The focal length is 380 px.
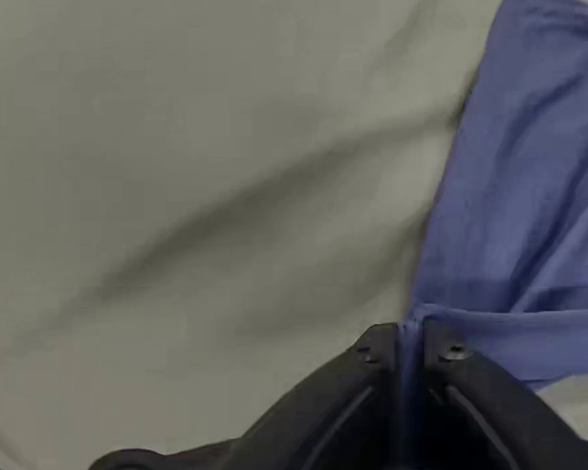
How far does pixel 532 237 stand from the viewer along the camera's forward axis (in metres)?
0.158

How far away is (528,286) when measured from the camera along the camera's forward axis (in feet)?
0.502

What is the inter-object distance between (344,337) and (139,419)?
0.325 feet

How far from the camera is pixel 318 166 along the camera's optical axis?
7.44 inches

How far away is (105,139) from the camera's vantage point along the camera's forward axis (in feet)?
0.640

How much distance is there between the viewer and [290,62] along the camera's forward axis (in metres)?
0.212

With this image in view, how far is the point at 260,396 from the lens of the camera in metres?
0.158

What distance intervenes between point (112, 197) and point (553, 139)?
24.1 centimetres

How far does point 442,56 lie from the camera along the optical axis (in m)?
0.215

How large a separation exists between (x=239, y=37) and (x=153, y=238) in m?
0.131

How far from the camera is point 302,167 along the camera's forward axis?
0.620 feet

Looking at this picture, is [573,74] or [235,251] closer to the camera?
[235,251]

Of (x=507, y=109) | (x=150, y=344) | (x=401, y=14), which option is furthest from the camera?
(x=401, y=14)

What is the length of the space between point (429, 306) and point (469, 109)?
12.2 centimetres

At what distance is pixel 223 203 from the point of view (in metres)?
0.183

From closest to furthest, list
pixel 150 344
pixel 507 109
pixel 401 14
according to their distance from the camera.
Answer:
pixel 150 344
pixel 507 109
pixel 401 14

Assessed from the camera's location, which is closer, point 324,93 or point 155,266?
point 155,266

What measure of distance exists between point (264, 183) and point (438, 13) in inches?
7.21

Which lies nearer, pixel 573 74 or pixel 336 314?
pixel 336 314

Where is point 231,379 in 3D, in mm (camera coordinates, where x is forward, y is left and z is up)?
(160, 29, -62)

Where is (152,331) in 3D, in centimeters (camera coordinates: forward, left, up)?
(16.6, 6.4, -4.4)

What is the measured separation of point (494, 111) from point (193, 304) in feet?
0.642

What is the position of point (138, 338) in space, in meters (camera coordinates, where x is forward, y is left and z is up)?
(0.165, 0.071, -0.047)
